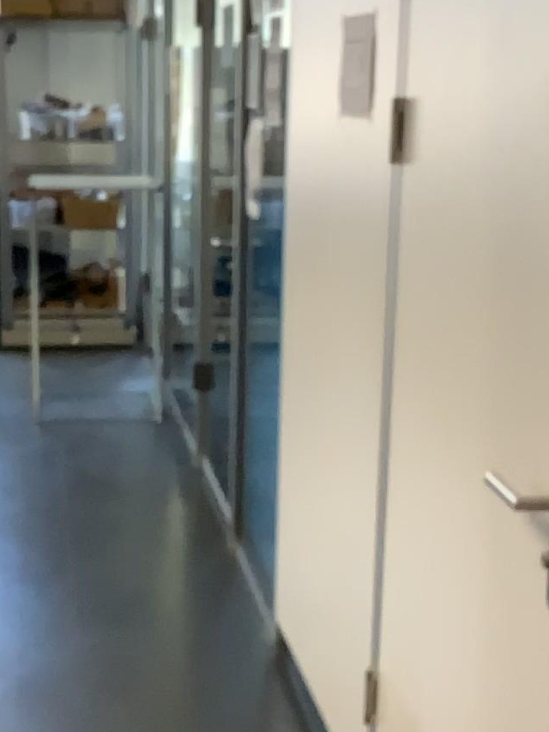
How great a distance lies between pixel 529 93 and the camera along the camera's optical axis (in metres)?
1.95

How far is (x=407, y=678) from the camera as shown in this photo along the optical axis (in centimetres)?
258

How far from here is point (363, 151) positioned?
3131 mm

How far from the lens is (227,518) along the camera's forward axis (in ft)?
15.8

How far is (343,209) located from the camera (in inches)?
129

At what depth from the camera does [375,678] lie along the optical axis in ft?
9.10

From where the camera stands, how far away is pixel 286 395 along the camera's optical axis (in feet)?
12.1

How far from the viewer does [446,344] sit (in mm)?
2352

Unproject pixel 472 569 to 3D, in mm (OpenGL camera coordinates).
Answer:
(312, -322, -2210)

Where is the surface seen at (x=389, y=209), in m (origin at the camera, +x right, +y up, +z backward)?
(0.21, 0.29, -2.61)

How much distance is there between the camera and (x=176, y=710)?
352cm
